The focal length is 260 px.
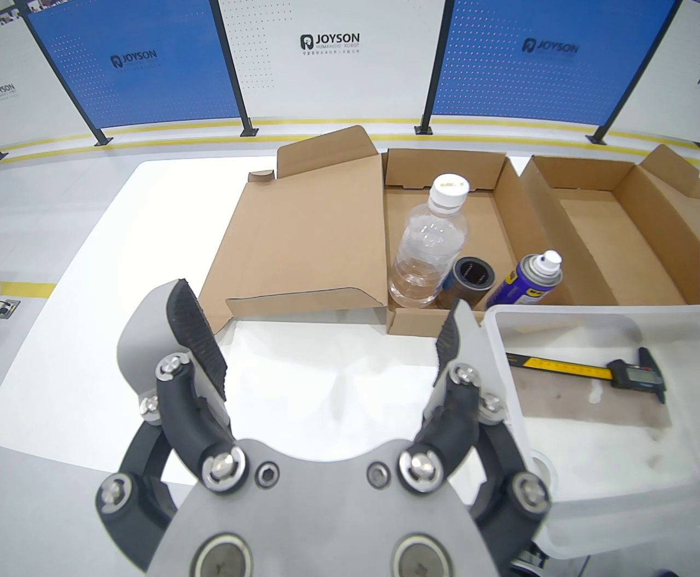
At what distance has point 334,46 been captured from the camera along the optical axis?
1.710m

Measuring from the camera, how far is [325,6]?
5.011 ft

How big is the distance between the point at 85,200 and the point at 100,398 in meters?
2.310

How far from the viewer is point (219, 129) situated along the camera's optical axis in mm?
2248

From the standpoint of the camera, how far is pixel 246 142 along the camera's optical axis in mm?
2153

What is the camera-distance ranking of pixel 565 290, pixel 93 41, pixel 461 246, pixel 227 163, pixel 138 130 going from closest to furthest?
pixel 461 246
pixel 565 290
pixel 227 163
pixel 93 41
pixel 138 130

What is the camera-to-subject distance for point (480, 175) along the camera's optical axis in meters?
0.459

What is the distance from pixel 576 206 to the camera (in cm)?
45.6

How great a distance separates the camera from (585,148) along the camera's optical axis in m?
1.958

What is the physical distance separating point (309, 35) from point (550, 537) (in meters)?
2.458

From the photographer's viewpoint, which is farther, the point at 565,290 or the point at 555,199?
the point at 555,199

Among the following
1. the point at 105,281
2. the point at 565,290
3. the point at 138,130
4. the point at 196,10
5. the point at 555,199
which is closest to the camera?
the point at 565,290

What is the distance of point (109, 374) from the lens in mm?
335

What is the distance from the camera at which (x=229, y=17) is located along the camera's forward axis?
1.601 m

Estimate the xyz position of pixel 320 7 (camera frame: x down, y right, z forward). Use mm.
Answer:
(-1796, -69, 1536)

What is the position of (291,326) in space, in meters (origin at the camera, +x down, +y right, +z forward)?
(0.048, -0.055, 0.360)

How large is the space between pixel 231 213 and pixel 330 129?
6.731ft

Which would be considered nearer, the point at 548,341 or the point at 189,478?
the point at 189,478

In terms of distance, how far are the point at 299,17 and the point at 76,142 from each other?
245.9 centimetres

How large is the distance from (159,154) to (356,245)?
255.7 cm

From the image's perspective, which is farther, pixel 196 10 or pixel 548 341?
pixel 196 10

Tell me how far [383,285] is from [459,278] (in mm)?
88

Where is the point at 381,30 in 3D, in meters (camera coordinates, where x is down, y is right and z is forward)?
(-1.711, 0.331, 1.616)
